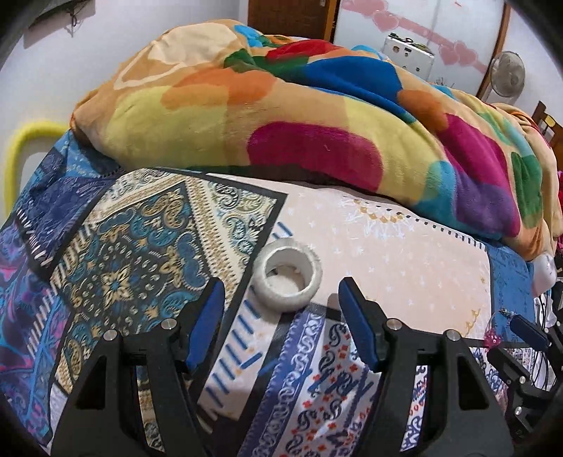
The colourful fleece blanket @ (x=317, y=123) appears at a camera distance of 0.173 meters.
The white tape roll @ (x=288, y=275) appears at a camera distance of 0.126 meters.
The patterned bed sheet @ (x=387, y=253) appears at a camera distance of 0.138 meters.
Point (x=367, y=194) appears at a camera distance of 0.193 meters.
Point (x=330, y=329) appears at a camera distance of 0.110 meters.
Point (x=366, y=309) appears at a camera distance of 0.083 meters.
